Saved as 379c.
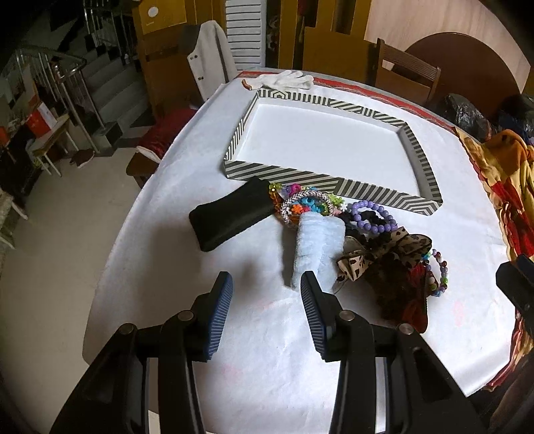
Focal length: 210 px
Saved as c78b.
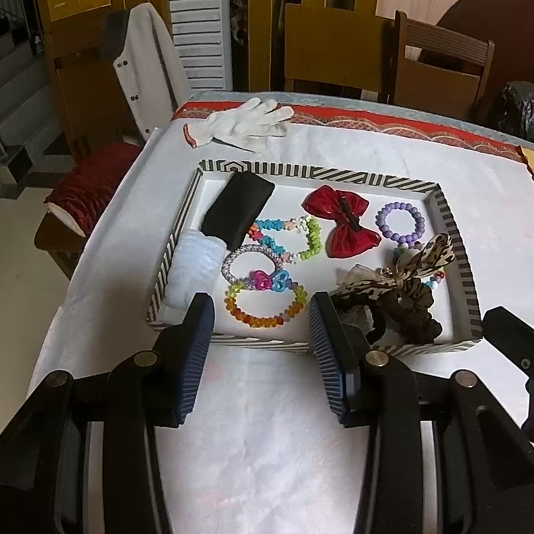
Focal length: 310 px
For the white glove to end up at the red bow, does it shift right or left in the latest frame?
right
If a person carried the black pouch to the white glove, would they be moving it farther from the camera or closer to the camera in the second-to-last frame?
farther
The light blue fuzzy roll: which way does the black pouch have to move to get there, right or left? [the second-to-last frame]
right
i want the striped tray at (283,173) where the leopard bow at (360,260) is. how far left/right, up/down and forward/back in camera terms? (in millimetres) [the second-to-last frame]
right 66mm, down 96mm, back 73mm
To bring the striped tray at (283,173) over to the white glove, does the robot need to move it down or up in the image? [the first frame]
up
